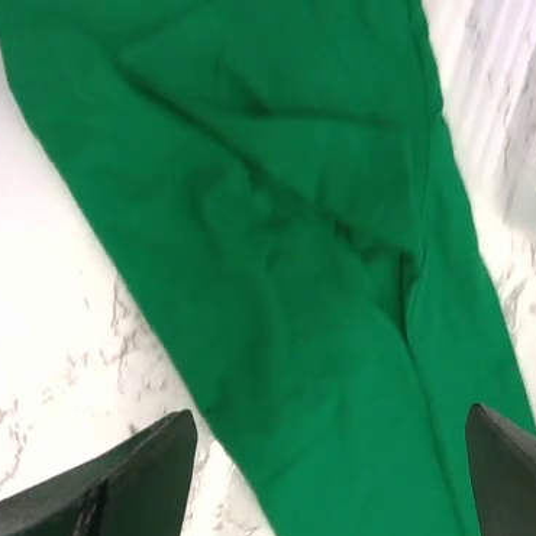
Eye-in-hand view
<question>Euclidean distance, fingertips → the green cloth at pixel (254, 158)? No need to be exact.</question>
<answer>The Euclidean distance from the gripper fingertips to the green cloth is 19 centimeters.</answer>
